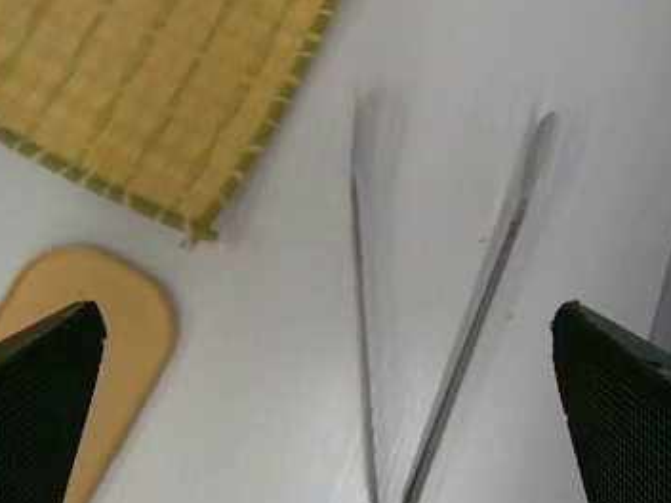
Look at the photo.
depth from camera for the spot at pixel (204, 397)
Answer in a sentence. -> The spot at pixel (204, 397) appears at a camera distance of 45.1 cm.
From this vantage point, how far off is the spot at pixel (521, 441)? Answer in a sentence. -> The depth of the spot at pixel (521, 441) is 45.5 cm.
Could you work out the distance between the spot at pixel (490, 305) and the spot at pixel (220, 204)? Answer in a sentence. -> The spot at pixel (490, 305) and the spot at pixel (220, 204) sit about 17.5 cm from each other.
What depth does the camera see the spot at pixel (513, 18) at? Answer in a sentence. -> The distance between the lens and the spot at pixel (513, 18) is 47.6 cm.
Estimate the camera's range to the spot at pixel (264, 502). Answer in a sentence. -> The depth of the spot at pixel (264, 502) is 44.8 cm.
